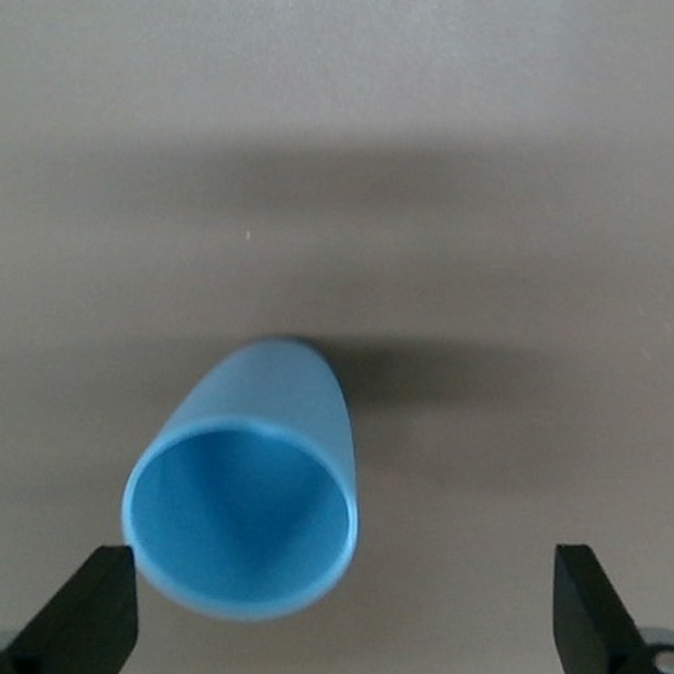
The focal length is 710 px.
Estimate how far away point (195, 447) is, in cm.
31.3
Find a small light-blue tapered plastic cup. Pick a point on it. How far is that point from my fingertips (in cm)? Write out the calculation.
Where the fingertips would meet: pixel (347, 560), depth ≈ 16.4 cm
Small light-blue tapered plastic cup: pixel (237, 502), depth ≈ 30.5 cm
Ahead = object depth − fingertip depth = 30.5 − 16.4 = 14.1 cm
Right of the fingertips ≈ -5.6 cm
Down from the fingertips ≈ 2.9 cm
Total distance = √(ahead² + right² + down²) = √(14.1² + (-5.6)² + 2.9²) = 15.4 cm
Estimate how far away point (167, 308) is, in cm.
32.7
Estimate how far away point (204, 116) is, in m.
0.301
